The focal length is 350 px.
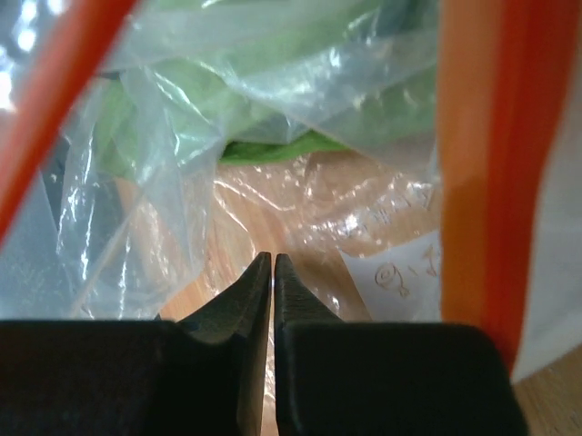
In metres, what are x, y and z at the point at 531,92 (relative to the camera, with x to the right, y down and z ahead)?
(0.066, -0.034, 0.095)

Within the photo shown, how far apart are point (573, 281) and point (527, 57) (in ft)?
0.200

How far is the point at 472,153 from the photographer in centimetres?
10.5

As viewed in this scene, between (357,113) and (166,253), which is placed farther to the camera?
(166,253)

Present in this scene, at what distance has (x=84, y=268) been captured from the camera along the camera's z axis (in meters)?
0.313

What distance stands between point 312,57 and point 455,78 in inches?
2.06

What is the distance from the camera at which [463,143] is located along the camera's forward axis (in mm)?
106

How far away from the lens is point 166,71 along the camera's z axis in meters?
0.181

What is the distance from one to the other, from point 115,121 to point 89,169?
0.207 ft

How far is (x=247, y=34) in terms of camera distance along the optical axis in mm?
147

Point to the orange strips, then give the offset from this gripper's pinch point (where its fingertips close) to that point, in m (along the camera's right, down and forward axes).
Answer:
(473, 163), offset (0.062, -0.035, -0.044)

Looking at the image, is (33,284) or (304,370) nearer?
(304,370)

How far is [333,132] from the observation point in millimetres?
131

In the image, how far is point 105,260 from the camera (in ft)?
0.933

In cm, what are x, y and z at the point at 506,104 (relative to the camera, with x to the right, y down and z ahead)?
(6.2, -3.1, 9.9)

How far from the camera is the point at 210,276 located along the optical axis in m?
0.194

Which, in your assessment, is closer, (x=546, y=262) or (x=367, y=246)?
(x=546, y=262)

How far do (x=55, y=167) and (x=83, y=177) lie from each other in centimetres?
6.2
